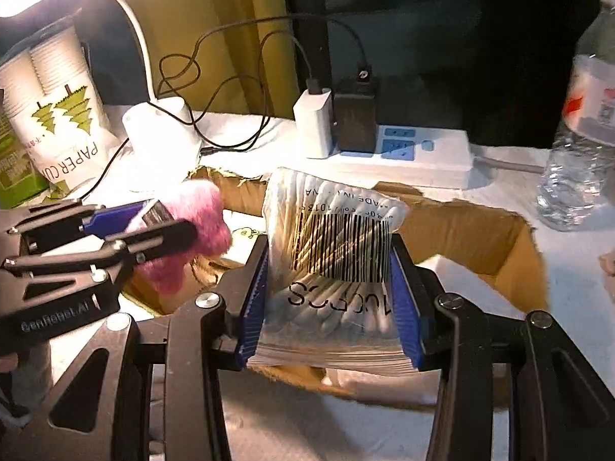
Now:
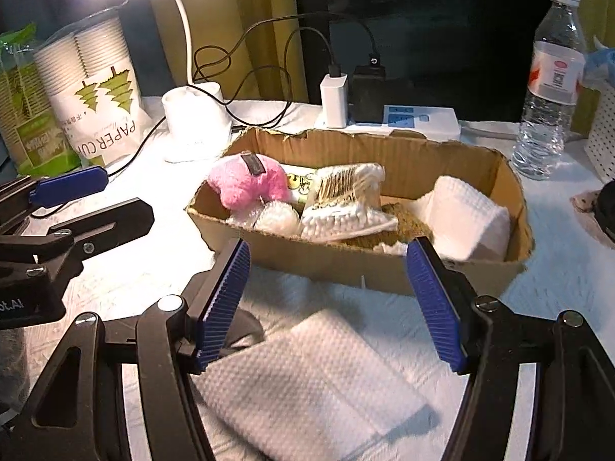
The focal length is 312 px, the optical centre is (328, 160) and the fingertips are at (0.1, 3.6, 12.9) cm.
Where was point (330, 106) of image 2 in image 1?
[307, 131]
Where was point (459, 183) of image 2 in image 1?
[459, 269]
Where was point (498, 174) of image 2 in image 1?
[514, 248]
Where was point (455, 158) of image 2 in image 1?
[460, 220]
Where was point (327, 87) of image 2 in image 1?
[302, 110]
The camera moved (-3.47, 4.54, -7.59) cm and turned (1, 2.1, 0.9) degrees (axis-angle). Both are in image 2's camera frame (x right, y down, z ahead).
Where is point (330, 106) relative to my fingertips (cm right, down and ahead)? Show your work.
In image 1: (307, 131)
Lens distortion: small
With the camera's turn undone = (307, 131) rotated by (-1, -2.1, -0.9) degrees = (295, 137)
Shift in x = 295 - 330 = -35 px
Pixels from centre = 295 - 328 = -33 px
Depth = (focal length · move right - pixels from centre · move ahead) / shift = (312 · (-3.47) - (-33) · (-7.59)) / (-35) = (-1082.64 - 250.47) / (-35) = -1333.11 / (-35) = 38.1 cm
Right of the camera = (x - centre x) · depth / focal length = (330 - 328) · 38.1 / 312 = 0.2 cm
Down from the camera = (y - centre y) · depth / focal length = (106 - 160) · 38.1 / 312 = -6.6 cm
From the fingertips = (right, down, depth) - fingertips = (0.2, -6.6, 38.1) - (0.1, 3.6, 12.9) = (0.1, -10.2, 25.2) cm
Between the fingers? no
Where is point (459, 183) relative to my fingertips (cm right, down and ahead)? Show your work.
In image 1: (459, 269)
Lens distortion: too large to triangulate
Estimated depth ≈ 22.9 cm
Right of the camera ≈ 10.3 cm
Down from the camera ≈ 1.8 cm
From the fingertips = (right, down, depth) - fingertips = (10.3, 1.8, 22.9) - (0.1, 3.6, 12.9) = (10.2, -1.8, 10.0) cm
Between the fingers? no
